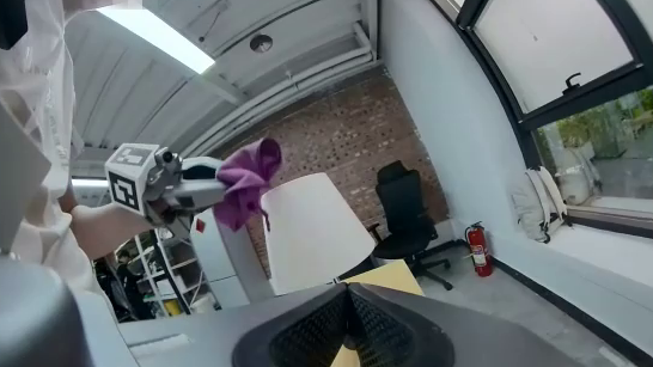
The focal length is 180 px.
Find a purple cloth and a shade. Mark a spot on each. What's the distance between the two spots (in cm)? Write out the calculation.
Purple cloth: at (248, 171), depth ≈ 20.8 cm
Shade: at (317, 238), depth ≈ 27.2 cm
Difference across the image ≈ 12.4 cm
Depth difference = 27.2 - 20.8 = 6.4 cm
Distance = √(difference across the image² + depth difference²) = √(12.4² + 6.4²) = 14.0 cm
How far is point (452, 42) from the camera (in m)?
0.953
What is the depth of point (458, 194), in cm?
165.3
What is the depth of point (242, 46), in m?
1.394
